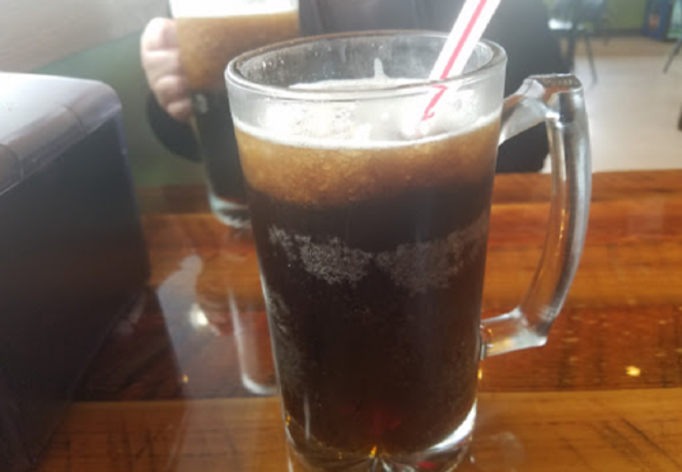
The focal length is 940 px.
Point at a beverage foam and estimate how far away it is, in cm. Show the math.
Location: (366, 145)
Edges: (240, 153), (497, 134)
Span in the image = sqrt((497 - 240)^2 + (153 - 134)^2) = 258 px
Real span ≈ 8.2 cm
Depth = focal length * real span / span in the image = 940 * 8.2 / 258 = 29.9 cm
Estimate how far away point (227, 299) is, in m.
0.46
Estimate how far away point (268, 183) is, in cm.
31.6
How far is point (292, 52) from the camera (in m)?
0.35
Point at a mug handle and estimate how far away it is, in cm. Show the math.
Location: (564, 206)
Edges: (534, 345), (564, 75)
Span in the image = sqrt((564 - 534)^2 + (345 - 75)^2) = 272 px
Real span ≈ 10.1 cm
Depth = focal length * real span / span in the image = 940 * 10.1 / 272 = 34.9 cm
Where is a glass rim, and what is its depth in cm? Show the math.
Location: (356, 96)
Edges: (225, 77), (503, 63)
Span in the image = sqrt((503 - 225)^2 + (77 - 63)^2) = 278 px
Real span ≈ 9.1 cm
Depth = focal length * real span / span in the image = 940 * 9.1 / 278 = 30.8 cm
